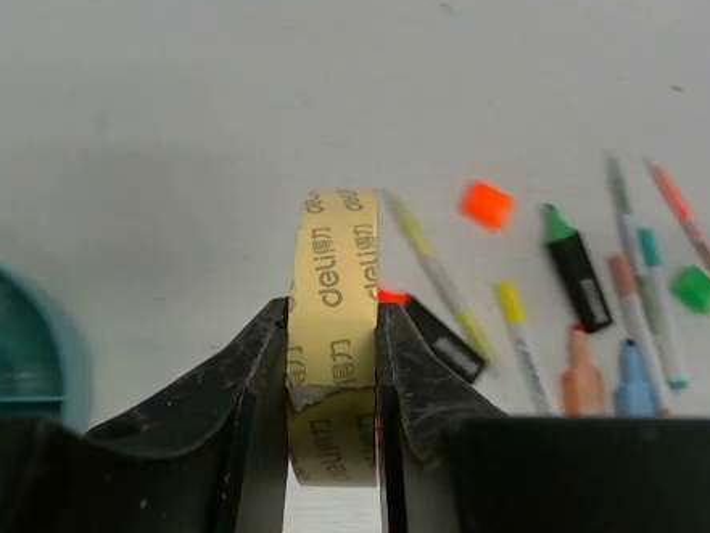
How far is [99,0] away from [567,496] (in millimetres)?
489

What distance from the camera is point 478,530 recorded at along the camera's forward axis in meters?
0.035

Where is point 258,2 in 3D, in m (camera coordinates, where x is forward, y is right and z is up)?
(0.459, -0.071, 0.195)

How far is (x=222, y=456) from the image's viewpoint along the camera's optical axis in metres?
0.072

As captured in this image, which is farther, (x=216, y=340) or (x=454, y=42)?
(x=454, y=42)

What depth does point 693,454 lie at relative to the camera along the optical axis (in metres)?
0.033

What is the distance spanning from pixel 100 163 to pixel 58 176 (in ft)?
0.090

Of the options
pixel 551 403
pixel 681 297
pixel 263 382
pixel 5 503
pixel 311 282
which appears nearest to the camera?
pixel 5 503

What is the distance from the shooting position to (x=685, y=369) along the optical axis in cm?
47.8

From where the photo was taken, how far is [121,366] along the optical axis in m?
0.404

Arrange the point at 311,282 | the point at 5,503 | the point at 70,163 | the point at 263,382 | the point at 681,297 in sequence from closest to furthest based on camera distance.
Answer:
the point at 5,503 → the point at 263,382 → the point at 311,282 → the point at 70,163 → the point at 681,297

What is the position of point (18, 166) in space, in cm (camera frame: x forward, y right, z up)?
(41.0, -22.0, 6.5)

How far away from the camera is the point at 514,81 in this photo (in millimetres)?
488

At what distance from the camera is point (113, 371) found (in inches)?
15.87

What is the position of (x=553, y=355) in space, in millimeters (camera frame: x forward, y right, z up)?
(460, 144, -64)

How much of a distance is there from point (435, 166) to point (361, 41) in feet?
0.362

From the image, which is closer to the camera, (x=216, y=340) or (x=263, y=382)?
(x=263, y=382)

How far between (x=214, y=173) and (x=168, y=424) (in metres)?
0.373

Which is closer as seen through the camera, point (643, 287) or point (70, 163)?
point (70, 163)

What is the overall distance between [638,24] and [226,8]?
13.35 inches

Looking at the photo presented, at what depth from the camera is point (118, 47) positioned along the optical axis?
1.425 feet

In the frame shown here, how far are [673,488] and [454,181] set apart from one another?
1.456 feet

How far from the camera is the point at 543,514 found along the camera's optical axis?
3.2 centimetres
